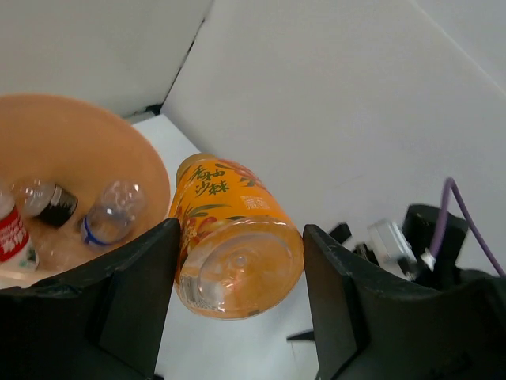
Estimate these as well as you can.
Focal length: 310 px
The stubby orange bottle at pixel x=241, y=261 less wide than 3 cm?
No
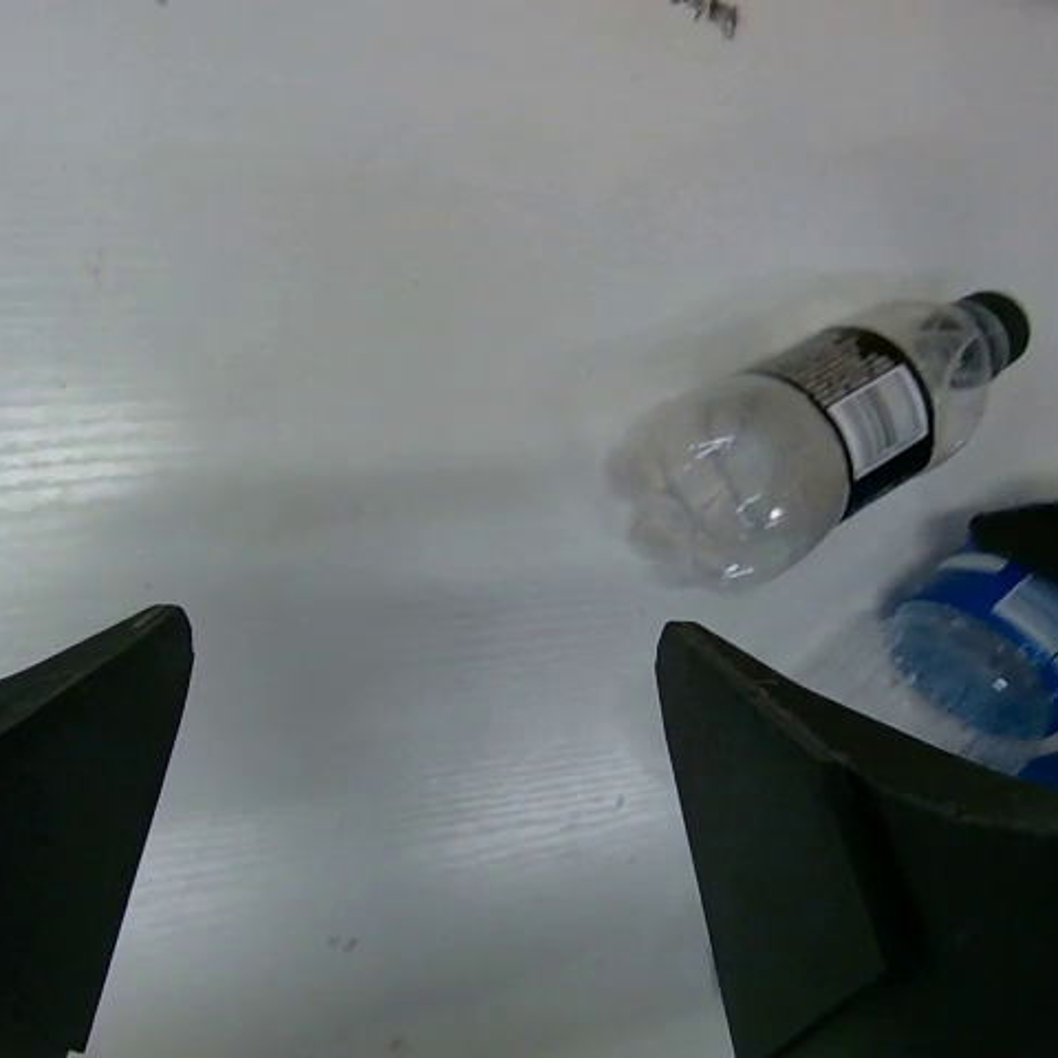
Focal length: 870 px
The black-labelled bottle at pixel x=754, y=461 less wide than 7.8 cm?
Yes
